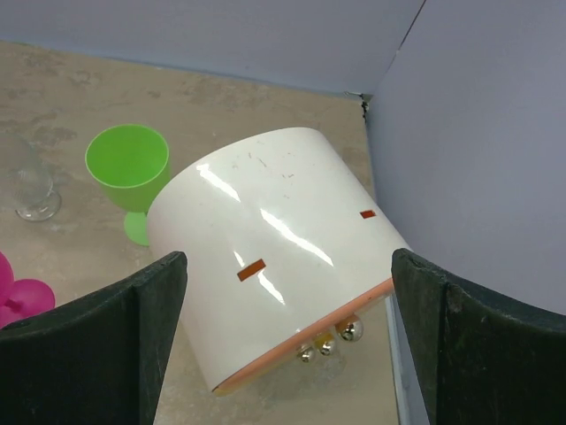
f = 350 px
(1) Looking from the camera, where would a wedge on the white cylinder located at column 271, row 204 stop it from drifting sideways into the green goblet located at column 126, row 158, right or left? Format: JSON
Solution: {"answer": "left"}
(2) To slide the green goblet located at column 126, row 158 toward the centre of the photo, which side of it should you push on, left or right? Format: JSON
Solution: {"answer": "left"}
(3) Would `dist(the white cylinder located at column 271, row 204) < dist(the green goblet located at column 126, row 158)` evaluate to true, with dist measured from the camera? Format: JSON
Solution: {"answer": "yes"}
